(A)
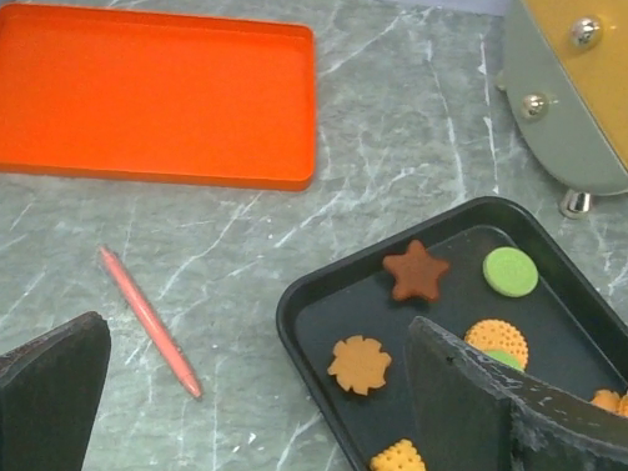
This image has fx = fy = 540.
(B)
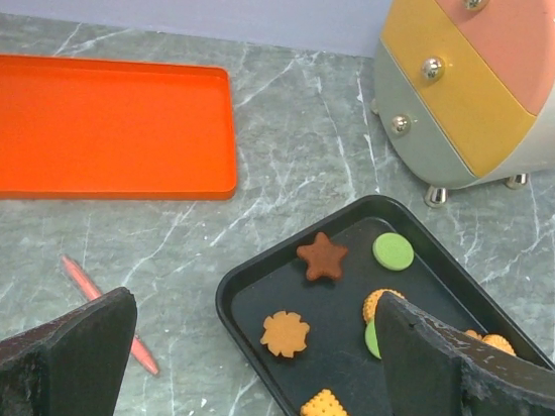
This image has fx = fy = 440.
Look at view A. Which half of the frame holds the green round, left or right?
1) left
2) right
2
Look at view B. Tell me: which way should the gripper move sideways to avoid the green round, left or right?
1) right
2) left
2
